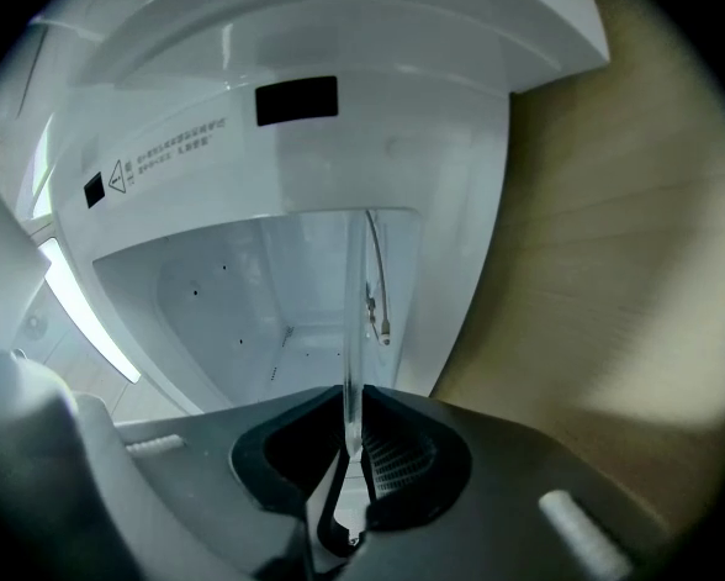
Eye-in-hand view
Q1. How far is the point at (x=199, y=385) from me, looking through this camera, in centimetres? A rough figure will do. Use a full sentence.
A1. From where the picture was taken, the point at (x=199, y=385) is about 14 centimetres away.

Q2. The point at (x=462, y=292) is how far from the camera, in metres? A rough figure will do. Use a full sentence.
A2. The estimated depth of the point at (x=462, y=292) from the camera is 0.08 metres.

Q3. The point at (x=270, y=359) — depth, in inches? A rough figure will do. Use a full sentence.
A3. From where the picture was taken, the point at (x=270, y=359) is about 13 inches away.

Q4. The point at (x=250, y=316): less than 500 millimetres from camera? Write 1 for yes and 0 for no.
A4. 1

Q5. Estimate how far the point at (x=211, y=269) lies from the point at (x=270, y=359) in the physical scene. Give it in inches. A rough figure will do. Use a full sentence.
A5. A straight line from the point at (x=270, y=359) to the point at (x=211, y=269) would be 8 inches long.

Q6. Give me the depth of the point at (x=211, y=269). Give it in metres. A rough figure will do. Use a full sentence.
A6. In this image, the depth of the point at (x=211, y=269) is roughly 0.19 metres.

